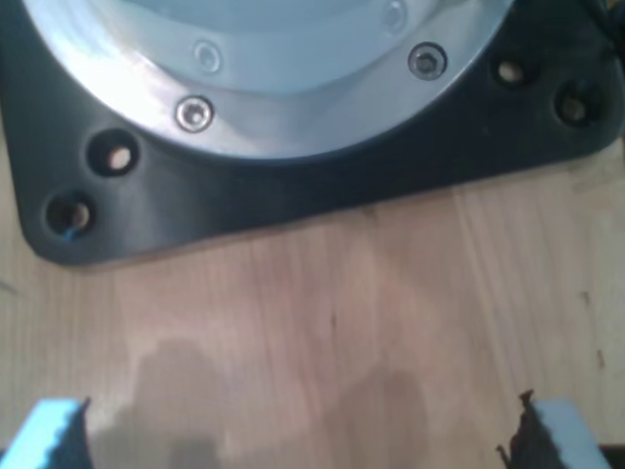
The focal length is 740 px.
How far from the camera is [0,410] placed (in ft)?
0.576

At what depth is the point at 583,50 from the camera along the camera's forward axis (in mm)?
167

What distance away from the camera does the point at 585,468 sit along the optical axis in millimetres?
106

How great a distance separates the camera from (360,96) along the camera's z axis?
148mm

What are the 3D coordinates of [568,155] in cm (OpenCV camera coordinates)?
(5.8, -1.8, 16.7)

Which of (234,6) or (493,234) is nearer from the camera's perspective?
(234,6)

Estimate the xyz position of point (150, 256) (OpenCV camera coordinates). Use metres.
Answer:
(-0.038, 0.005, 0.176)

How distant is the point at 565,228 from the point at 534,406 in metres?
0.061

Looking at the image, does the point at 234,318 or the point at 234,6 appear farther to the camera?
the point at 234,318

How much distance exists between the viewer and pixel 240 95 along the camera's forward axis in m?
0.143

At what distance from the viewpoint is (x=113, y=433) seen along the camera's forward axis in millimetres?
173

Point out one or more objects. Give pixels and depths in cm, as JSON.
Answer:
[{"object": "black plate", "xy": [294, 178], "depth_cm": 16.2}]

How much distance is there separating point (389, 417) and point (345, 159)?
60 mm

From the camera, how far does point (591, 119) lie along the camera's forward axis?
168 millimetres

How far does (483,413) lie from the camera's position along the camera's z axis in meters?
0.169

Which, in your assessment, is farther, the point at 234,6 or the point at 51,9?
the point at 51,9

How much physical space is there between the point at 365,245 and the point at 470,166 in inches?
1.19

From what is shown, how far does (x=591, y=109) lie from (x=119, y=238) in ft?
0.368
